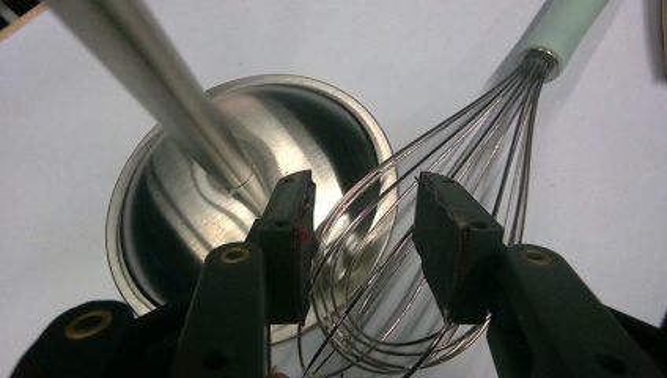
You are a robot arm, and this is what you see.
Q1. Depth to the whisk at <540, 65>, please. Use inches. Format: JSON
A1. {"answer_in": 6.9}

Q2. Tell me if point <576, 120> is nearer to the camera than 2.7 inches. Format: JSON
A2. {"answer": false}

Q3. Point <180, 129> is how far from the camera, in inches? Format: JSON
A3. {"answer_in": 4.5}

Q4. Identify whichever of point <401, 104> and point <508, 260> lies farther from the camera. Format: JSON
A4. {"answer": "point <401, 104>"}

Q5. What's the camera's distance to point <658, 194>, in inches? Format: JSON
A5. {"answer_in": 5.6}

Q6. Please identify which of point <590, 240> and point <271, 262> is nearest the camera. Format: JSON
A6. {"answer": "point <271, 262>"}

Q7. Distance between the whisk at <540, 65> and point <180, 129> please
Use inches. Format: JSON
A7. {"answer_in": 6.9}

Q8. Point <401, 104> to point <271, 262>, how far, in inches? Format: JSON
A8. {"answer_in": 5.1}

